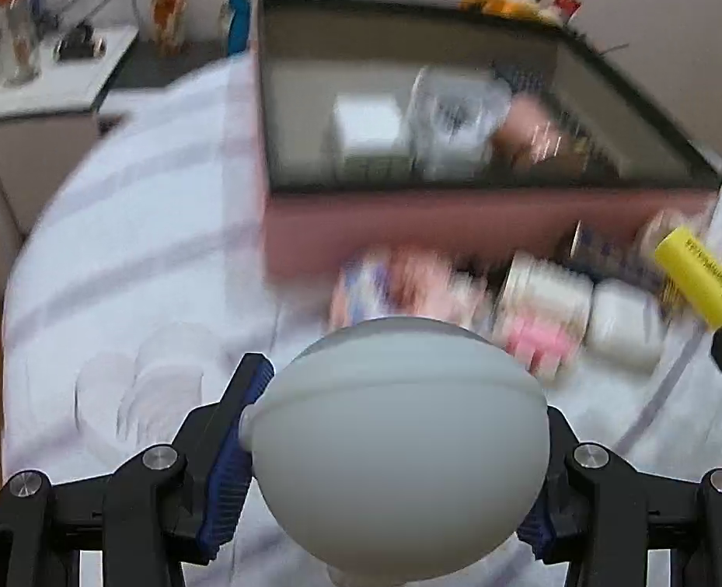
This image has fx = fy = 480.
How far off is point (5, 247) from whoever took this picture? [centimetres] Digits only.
91
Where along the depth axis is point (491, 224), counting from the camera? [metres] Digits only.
0.21
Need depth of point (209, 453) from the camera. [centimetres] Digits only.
8
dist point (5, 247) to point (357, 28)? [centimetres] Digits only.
103
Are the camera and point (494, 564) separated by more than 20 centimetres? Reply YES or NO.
NO
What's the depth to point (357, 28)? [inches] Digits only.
13
